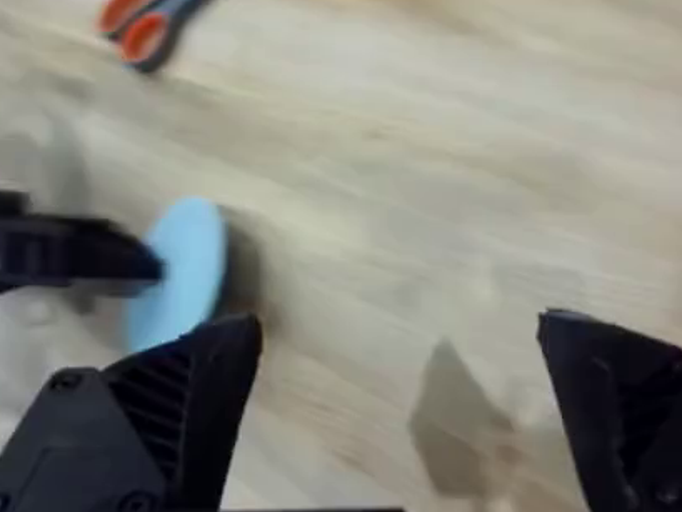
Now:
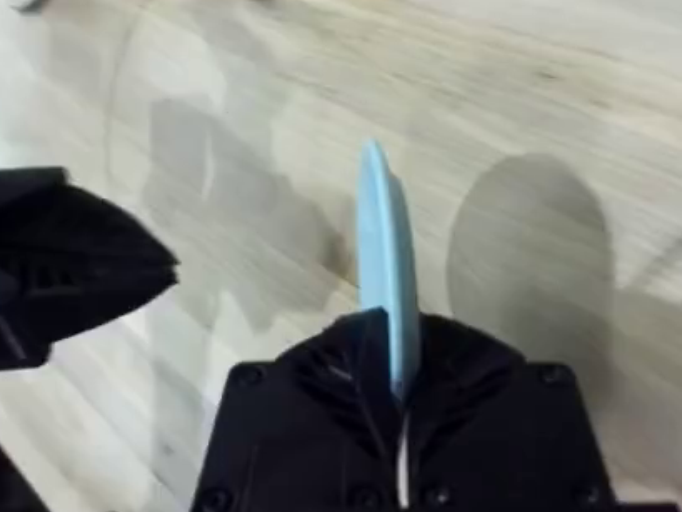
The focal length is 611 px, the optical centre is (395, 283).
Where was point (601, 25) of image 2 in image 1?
[418, 102]
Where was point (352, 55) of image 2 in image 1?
[231, 121]
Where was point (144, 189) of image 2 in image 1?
hidden
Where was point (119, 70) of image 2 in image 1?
[10, 132]
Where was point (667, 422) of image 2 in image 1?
[473, 389]
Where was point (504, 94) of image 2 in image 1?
[350, 148]
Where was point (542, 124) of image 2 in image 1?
[378, 169]
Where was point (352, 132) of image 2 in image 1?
[227, 179]
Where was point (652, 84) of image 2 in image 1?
[453, 140]
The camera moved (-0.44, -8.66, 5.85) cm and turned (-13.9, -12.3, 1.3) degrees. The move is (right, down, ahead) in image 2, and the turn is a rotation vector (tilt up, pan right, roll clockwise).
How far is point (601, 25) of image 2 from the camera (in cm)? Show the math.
Same point in image 1: (418, 102)
Lens distortion: small
Corrected for the turn = (418, 102) rotated by (13.9, 12.3, -1.3) degrees = (557, -88)
Parallax in y = -88 − 25 = -113 px
Pixels from centre = -88 − 283 = -371 px
Depth = (focal length × move down − pixels from centre × move ahead) / parallax = (611 × (-8.66) − (-371) × 5.85) / (-113) = (-5291.26 − (-2170.35)) / (-113) = -3120.91 / (-113) = 27.6 cm
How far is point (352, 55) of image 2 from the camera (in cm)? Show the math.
Same point in image 1: (231, 121)
Lens distortion: small
Corrected for the turn = (231, 121) rotated by (13.9, 12.3, -1.3) degrees = (352, -40)
Parallax in y = -40 − 55 = -95 px
Pixels from centre = -40 − 283 = -323 px
Depth = (focal length × move down − pixels from centre × move ahead) / parallax = (611 × (-8.66) − (-323) × 5.85) / (-95) = (-5291.26 − (-1889.55)) / (-95) = -3401.71 / (-95) = 35.8 cm
